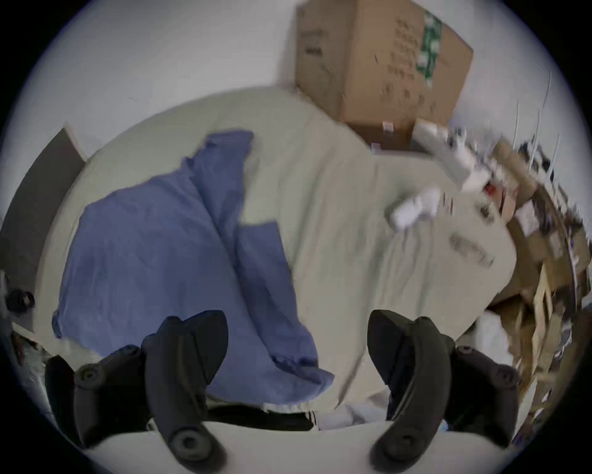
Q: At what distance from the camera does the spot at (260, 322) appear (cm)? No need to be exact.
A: roughly 19 cm
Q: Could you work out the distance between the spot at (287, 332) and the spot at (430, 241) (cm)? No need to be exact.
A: roughly 29 cm
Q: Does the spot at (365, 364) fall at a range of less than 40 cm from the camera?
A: yep
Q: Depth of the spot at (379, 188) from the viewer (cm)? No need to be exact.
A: roughly 32 cm
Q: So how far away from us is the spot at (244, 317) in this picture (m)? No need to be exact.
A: roughly 0.19 m
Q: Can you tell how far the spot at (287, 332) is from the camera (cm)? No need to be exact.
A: roughly 19 cm
